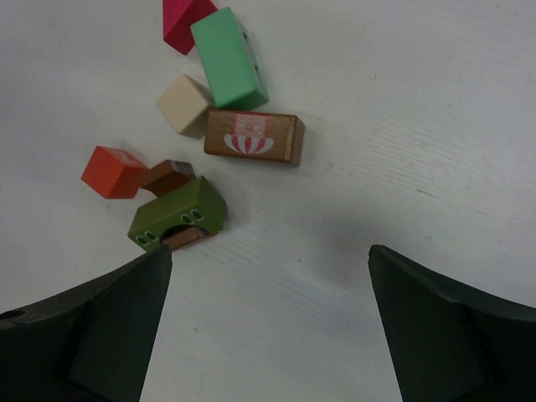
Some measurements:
[request] Suppose the brown block located at (239, 134) and the red cube located at (112, 171) trade spots. Would the brown block located at (239, 134) then be the one farther left in the image?
(A) no
(B) yes
[reply] B
[request] Which way should I push the brown block located at (239, 134) to get it farther from the red cube located at (112, 171): left or right, from the camera's view?
(A) left
(B) right
[reply] B
[request] Turn the image upside down: which of the red cube located at (112, 171) or the green block located at (228, 59) would now appear higher?
(A) the green block
(B) the red cube
[reply] B
[request] Which of the red cube located at (112, 171) or the green block located at (228, 59) sits with a smaller gap to the image's upper border?
(A) the red cube
(B) the green block
[reply] B
